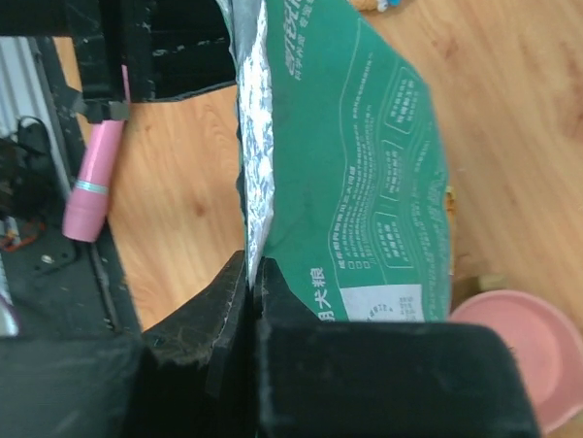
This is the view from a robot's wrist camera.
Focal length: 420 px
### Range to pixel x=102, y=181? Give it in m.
Somewhere near 0.490 m.

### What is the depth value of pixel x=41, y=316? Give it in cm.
Depth: 50.0 cm.

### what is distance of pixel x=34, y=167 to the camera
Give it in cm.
52.2 cm, roughly.

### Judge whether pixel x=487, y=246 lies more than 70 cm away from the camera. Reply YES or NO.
NO

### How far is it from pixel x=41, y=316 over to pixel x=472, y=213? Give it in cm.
Around 52.4 cm, point to point.

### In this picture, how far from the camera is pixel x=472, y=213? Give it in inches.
That's 18.1 in.

